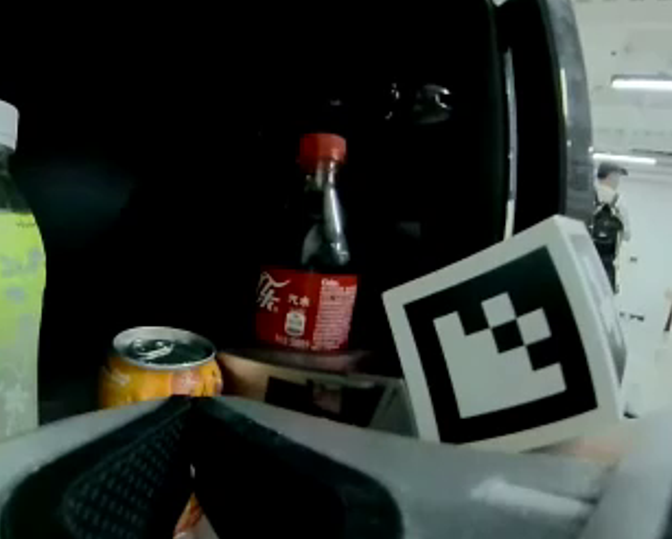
Q: Point to the orange drink can.
A: x=158, y=367
